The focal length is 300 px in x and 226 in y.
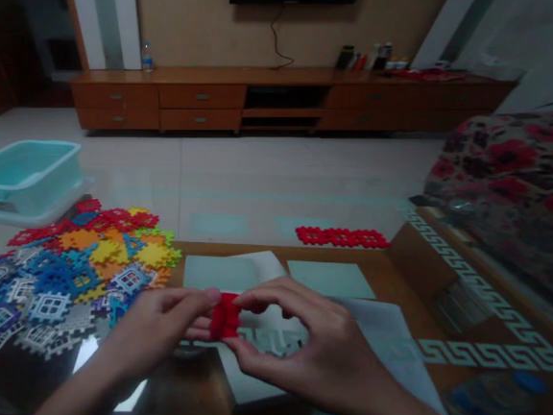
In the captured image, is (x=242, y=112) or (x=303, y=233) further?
(x=242, y=112)

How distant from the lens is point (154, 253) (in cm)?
50.5

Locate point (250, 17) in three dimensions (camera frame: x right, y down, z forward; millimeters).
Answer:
(-124, -1478, 1614)

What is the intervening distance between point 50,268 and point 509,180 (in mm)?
1307

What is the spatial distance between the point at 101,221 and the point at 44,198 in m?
0.141

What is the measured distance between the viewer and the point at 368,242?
0.667m

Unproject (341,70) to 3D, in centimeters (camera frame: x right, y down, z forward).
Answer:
(43.8, -125.7, 213.7)

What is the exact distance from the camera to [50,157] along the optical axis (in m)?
0.513

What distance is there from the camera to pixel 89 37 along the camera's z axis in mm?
1400

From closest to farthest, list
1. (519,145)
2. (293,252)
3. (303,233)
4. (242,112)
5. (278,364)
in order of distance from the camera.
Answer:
1. (278,364)
2. (303,233)
3. (293,252)
4. (519,145)
5. (242,112)

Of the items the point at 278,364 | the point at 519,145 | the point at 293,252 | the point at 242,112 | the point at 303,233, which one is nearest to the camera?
the point at 278,364

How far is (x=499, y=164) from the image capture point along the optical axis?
1176 mm

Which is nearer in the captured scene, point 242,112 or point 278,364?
point 278,364

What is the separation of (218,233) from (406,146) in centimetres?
155.9

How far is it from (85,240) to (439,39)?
2.443 m

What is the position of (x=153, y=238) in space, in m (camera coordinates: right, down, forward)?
(-0.228, 0.080, 0.535)

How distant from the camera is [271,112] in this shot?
6.008ft

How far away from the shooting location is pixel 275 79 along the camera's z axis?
6.174ft

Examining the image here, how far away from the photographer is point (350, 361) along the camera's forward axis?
265 mm

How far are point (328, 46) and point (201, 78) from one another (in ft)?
2.892

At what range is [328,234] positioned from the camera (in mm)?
667

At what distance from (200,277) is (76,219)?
30.9cm
